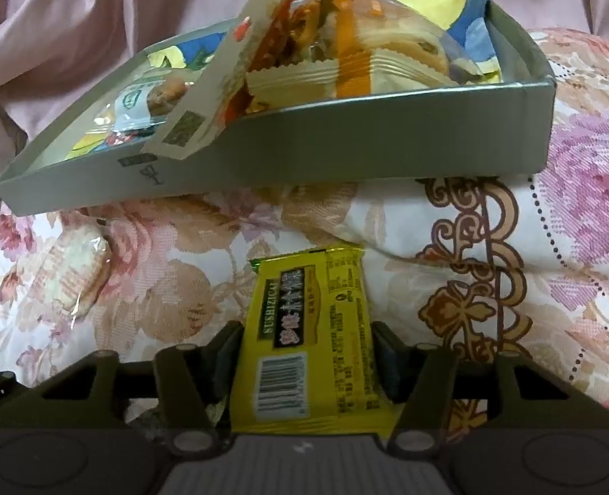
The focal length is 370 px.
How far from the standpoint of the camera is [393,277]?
176mm

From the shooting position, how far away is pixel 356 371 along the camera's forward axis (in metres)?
0.109

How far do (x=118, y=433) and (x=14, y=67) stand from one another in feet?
1.598

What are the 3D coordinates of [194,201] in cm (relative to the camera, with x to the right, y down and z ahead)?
(-6.2, -2.6, 20.6)

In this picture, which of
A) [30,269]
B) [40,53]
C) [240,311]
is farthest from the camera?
[40,53]

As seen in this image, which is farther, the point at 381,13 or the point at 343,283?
the point at 343,283

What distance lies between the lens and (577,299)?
0.434ft

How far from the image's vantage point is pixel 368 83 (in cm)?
11.8

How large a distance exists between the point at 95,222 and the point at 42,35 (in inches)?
11.19

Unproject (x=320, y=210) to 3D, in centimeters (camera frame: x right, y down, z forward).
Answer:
(0.7, -1.7, 17.4)

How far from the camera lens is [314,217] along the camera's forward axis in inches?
6.97

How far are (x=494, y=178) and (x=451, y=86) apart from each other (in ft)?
0.176

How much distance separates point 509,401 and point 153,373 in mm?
81

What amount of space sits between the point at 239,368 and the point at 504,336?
0.102 m

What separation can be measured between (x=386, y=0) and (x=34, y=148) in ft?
0.968

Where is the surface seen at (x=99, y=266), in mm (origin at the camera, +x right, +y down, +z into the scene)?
(-142, 14, 234)

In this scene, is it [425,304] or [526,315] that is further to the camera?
[425,304]

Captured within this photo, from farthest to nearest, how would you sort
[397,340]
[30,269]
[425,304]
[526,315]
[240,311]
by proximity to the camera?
[30,269]
[240,311]
[425,304]
[526,315]
[397,340]

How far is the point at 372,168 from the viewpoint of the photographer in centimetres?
13.2

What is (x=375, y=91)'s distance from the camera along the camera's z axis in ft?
0.390

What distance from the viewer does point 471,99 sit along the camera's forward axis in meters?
0.101

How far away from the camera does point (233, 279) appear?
0.685ft

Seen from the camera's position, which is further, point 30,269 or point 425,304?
point 30,269
